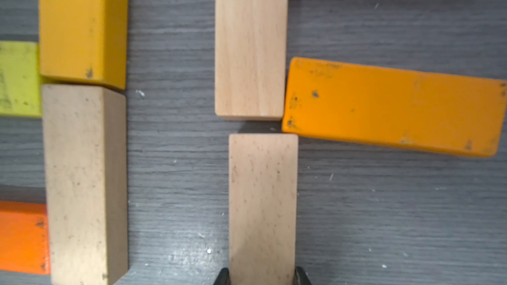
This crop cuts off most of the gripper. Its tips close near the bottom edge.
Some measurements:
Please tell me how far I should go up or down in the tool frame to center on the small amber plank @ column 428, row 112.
7.2 cm up.
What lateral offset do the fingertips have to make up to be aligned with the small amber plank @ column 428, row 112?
6.6 cm to the right.
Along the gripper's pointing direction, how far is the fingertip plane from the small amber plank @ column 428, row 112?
1.7 cm.
